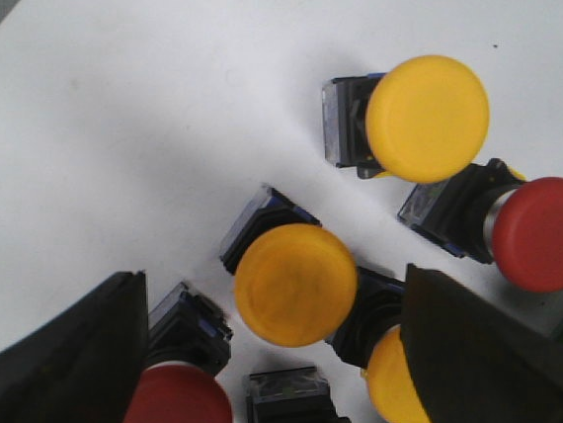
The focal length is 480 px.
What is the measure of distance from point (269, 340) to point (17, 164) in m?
0.128

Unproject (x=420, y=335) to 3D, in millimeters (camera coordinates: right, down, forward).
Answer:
(32, 29, 114)

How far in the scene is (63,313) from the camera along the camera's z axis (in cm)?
9.1

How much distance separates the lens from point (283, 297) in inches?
5.79

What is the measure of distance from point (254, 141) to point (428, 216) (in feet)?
0.266

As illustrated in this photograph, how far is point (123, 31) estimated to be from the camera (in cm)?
19.6

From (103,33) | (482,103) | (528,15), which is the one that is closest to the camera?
(482,103)

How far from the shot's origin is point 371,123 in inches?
5.72

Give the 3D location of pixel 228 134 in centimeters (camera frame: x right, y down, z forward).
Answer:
(-2.3, -3.3, 21.0)

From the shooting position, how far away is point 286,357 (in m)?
0.231

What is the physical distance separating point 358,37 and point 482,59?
60mm

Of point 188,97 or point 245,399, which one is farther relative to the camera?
point 245,399

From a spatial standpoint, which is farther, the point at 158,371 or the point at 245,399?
the point at 245,399

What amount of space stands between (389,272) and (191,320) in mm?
100

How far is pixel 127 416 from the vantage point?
5.68 inches

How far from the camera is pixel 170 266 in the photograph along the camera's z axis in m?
0.215

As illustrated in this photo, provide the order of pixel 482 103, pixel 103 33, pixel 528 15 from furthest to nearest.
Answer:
pixel 528 15 > pixel 103 33 > pixel 482 103

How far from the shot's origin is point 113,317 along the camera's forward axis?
0.318 ft

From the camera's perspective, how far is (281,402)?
0.674ft

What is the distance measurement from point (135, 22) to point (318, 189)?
0.345 ft

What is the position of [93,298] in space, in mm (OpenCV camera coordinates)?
(-37, 17, 97)

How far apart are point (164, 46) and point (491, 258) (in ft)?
0.499

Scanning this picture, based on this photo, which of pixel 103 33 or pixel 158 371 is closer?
pixel 158 371
